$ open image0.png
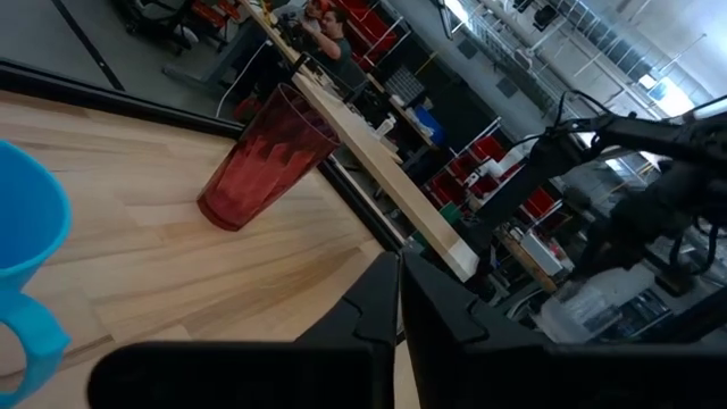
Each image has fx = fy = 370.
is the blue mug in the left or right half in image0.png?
Left

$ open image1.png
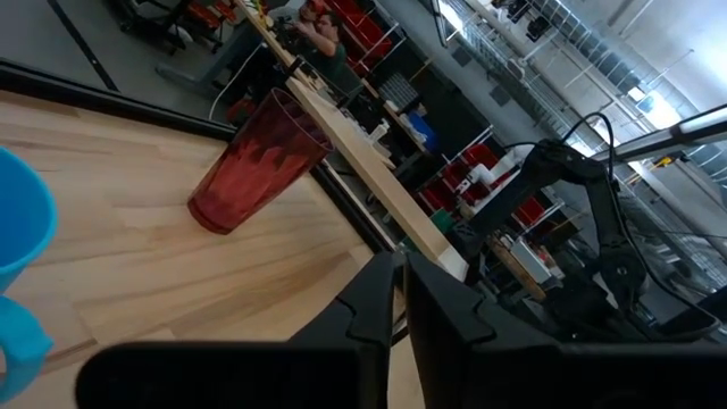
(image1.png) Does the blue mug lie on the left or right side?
Left

